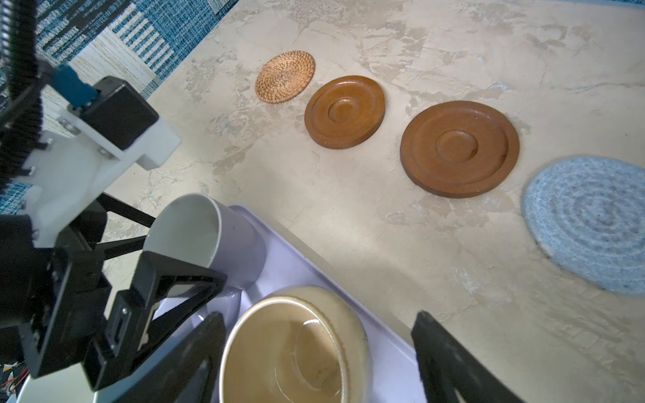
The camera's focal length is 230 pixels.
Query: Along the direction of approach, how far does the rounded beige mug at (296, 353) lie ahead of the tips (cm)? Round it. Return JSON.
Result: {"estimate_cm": 7}
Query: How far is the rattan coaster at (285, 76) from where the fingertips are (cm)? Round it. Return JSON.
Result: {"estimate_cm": 37}
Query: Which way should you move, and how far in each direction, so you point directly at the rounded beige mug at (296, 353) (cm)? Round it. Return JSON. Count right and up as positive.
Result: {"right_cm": -2, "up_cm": -13}
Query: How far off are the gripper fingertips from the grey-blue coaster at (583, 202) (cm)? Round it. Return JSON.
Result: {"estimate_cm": 25}
